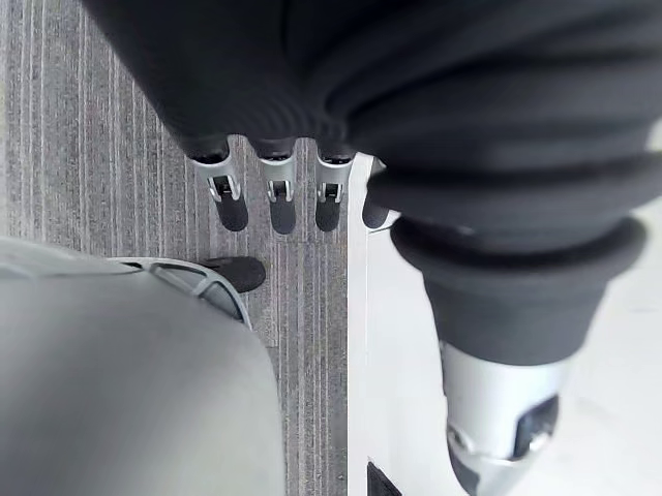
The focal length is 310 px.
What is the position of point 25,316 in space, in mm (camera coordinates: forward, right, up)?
(122, -125, -23)

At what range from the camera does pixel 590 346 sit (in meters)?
0.196

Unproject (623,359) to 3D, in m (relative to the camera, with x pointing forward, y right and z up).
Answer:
(0.178, 0.162, -0.058)

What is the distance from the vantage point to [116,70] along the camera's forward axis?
1.601ft

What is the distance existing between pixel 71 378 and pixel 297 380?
20.95 inches

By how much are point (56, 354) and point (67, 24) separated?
2.007ft

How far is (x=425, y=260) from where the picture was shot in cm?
7.1

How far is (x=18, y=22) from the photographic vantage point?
44.2 cm

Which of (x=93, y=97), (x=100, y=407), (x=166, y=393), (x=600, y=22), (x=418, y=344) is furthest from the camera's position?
(x=93, y=97)

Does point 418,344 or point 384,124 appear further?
point 418,344

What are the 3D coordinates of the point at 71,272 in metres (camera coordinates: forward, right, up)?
(0.169, -0.146, -0.008)

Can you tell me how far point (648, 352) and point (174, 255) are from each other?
22.57 inches

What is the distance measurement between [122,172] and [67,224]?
112 mm

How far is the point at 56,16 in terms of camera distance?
0.460 metres

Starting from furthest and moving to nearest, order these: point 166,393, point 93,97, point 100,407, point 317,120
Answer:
point 93,97, point 166,393, point 100,407, point 317,120

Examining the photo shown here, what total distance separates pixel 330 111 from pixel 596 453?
9.93 inches

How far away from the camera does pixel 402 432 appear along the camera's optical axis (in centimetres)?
42.4

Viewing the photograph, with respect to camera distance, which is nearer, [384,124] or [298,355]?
[384,124]

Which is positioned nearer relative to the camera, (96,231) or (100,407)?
(100,407)

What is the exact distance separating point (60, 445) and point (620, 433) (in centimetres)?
26.4

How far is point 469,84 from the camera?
5.1 centimetres

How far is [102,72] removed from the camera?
481 millimetres

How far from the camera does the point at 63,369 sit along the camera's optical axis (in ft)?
0.368
